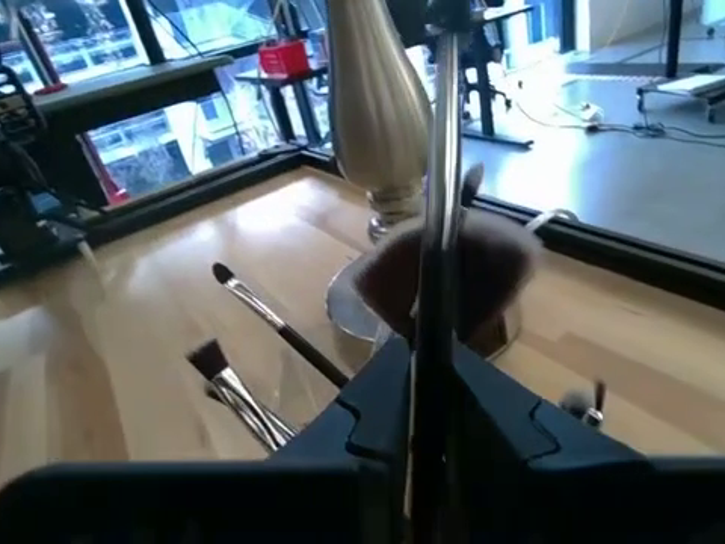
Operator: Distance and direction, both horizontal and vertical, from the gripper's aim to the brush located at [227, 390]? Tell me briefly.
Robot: 59 millimetres left and 32 millimetres down, then it's aligned.
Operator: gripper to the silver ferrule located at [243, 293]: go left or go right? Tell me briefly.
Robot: Left, I think.
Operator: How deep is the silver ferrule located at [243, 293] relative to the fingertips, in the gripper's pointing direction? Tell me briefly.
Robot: Approximately 294 millimetres.
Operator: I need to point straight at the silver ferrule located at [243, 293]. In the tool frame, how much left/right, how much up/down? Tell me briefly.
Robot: Go 130 millimetres left and 110 millimetres down.
